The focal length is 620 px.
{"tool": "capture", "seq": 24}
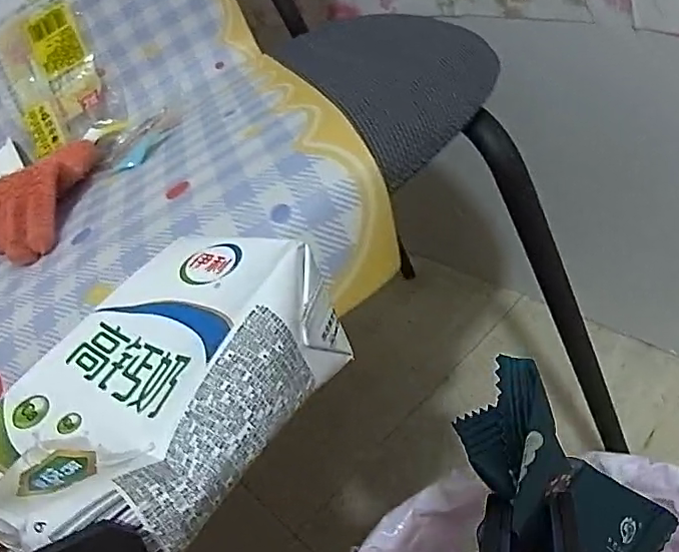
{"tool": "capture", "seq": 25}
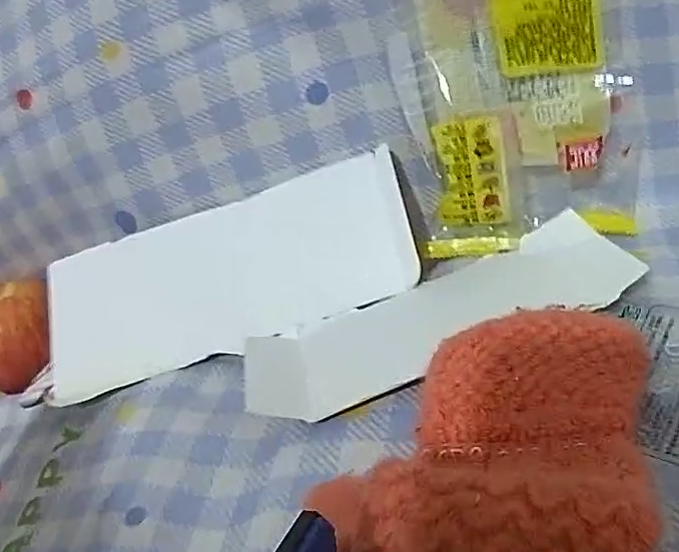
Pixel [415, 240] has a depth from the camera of 31.1 centimetres.
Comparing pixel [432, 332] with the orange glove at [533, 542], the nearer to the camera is the orange glove at [533, 542].
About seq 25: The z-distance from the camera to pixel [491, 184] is 28.5 centimetres.
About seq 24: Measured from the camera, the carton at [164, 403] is 14.4 centimetres away.
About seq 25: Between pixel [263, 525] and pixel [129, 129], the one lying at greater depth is pixel [129, 129].
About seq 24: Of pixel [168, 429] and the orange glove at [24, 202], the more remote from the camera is the orange glove at [24, 202].
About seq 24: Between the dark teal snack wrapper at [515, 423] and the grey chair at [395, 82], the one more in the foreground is the dark teal snack wrapper.
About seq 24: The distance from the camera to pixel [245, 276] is 16.6 centimetres.
